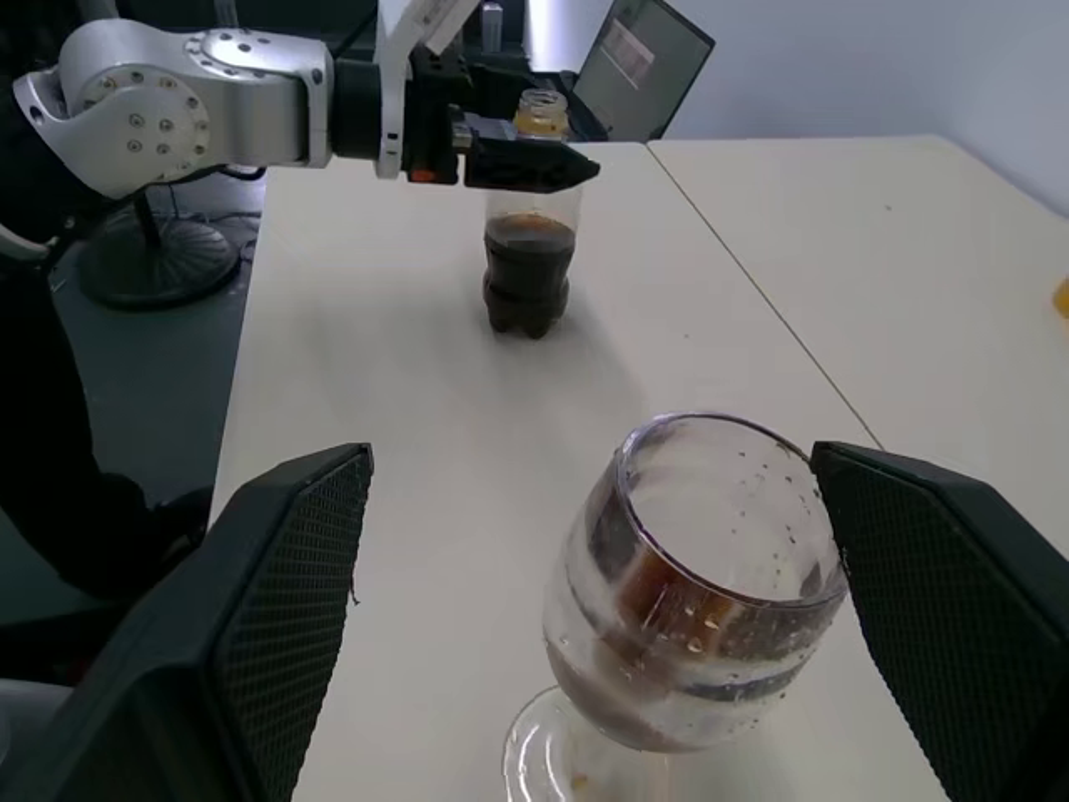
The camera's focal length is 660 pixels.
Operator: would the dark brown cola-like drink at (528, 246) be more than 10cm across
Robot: Nope
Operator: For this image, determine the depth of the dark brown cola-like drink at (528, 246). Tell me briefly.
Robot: The dark brown cola-like drink at (528, 246) appears at a camera distance of 0.398m.
